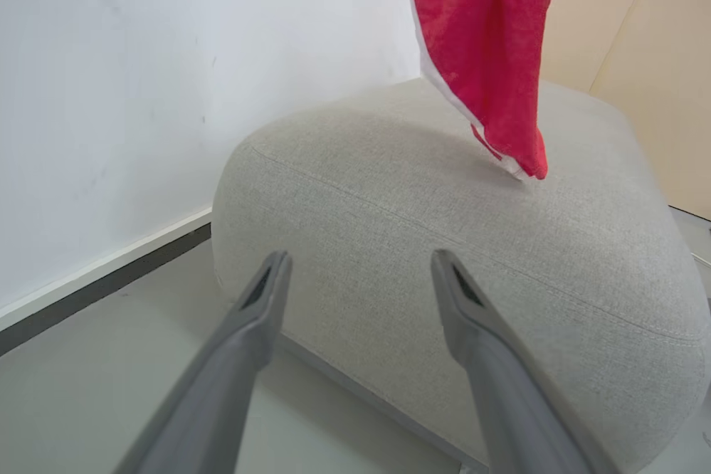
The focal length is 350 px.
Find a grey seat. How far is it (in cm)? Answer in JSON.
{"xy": [466, 245], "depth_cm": 31.5}
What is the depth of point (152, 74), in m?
0.492
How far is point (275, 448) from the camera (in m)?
0.440
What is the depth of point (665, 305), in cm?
28.4
